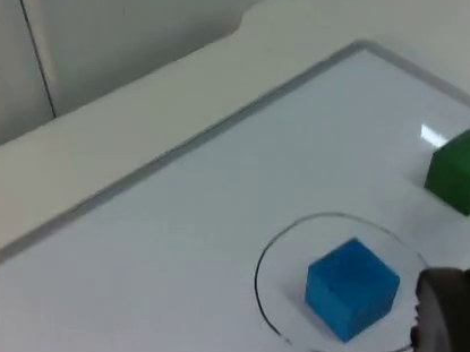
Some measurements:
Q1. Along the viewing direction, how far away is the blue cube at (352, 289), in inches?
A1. 20.1 in

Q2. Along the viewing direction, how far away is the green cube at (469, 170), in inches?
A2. 23.3 in

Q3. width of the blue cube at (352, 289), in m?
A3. 0.066 m

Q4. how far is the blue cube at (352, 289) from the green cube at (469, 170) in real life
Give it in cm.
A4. 16.5 cm

